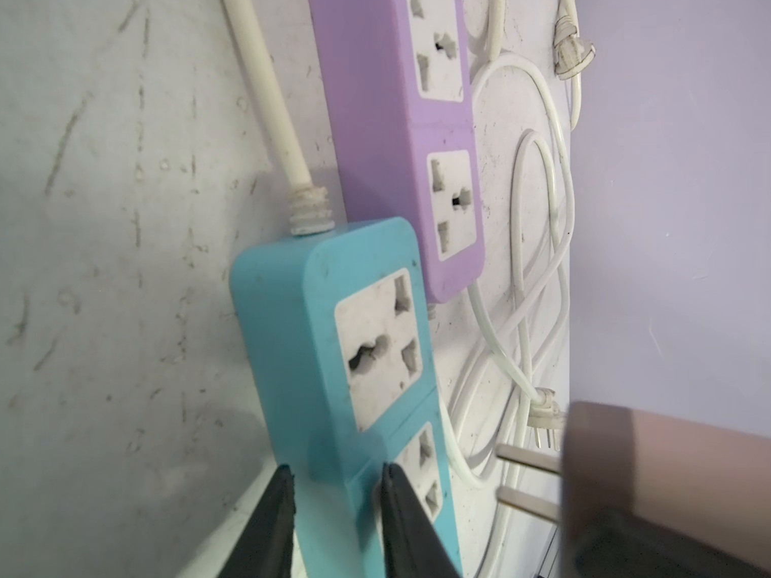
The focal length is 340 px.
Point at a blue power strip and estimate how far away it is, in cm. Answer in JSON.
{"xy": [293, 278], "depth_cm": 7.7}
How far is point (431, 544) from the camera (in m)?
0.07
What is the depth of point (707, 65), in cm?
38.0
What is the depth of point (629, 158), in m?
0.43
